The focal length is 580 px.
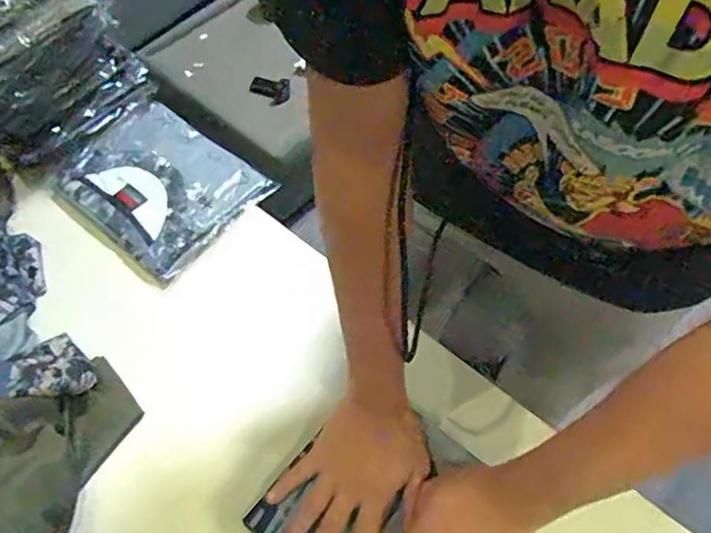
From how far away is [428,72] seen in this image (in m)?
0.347

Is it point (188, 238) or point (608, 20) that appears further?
point (188, 238)

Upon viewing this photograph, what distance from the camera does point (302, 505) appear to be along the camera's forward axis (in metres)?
0.544

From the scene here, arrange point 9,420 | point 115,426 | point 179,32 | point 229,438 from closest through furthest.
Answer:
point 9,420
point 115,426
point 229,438
point 179,32

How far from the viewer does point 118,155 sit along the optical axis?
741mm

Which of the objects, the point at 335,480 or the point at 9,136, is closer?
the point at 335,480

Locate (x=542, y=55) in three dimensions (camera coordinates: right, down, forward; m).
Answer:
(0.098, -0.112, 0.322)

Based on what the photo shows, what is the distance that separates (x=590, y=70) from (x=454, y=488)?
1.223 feet

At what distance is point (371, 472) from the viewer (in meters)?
0.548

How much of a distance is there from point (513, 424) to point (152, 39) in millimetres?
1500

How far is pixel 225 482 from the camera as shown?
62.6cm

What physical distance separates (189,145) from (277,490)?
1.505ft

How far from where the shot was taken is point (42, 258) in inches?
26.71

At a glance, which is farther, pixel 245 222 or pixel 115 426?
pixel 245 222

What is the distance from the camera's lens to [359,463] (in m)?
0.551

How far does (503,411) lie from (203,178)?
0.449m

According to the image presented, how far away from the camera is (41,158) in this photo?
71.6 centimetres

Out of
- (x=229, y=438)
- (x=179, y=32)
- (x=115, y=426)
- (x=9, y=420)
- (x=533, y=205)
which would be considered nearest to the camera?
(x=533, y=205)

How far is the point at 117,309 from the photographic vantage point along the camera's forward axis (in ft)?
2.220

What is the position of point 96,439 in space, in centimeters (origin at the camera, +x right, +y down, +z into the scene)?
(-26.2, 17.6, 56.2)

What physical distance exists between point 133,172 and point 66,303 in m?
0.190

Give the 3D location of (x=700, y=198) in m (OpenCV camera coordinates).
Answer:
(0.186, -0.037, 0.341)

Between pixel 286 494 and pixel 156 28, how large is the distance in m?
1.570
